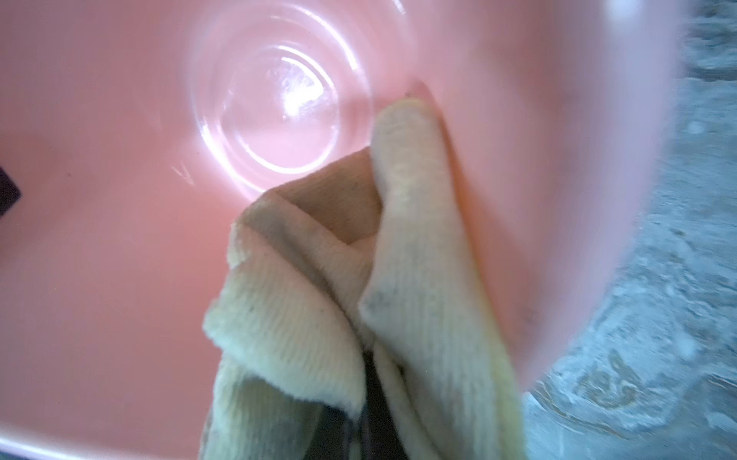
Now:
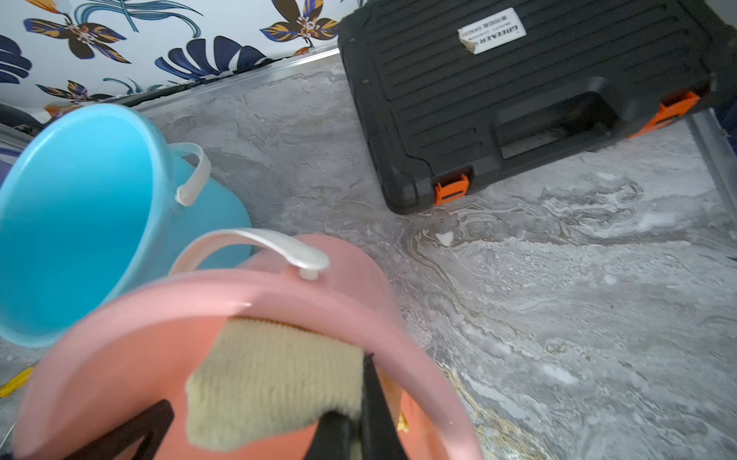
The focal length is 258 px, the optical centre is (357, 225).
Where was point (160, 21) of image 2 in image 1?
out of view
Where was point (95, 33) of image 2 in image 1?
out of view
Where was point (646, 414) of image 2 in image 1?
[681, 287]
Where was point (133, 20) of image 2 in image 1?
out of view
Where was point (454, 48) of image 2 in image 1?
out of view
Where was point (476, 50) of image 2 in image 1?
out of view
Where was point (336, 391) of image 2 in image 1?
moved
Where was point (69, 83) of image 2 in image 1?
out of view
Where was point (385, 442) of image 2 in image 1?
on the gripper
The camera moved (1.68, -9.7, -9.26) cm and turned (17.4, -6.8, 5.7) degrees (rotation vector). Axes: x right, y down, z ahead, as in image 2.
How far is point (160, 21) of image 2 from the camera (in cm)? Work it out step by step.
Match in image 1: out of view, so can't triangulate
Depth by eye ≈ 40.8 cm
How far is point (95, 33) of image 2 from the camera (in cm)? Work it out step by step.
Match in image 1: out of view, so can't triangulate
Depth by eye ≈ 41.7 cm
